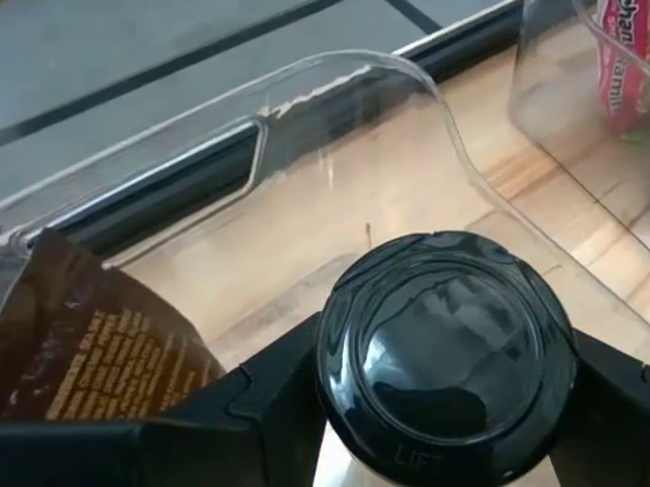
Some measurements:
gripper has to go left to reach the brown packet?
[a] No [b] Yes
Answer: [b] Yes
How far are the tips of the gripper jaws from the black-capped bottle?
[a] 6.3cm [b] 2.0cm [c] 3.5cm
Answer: [c] 3.5cm
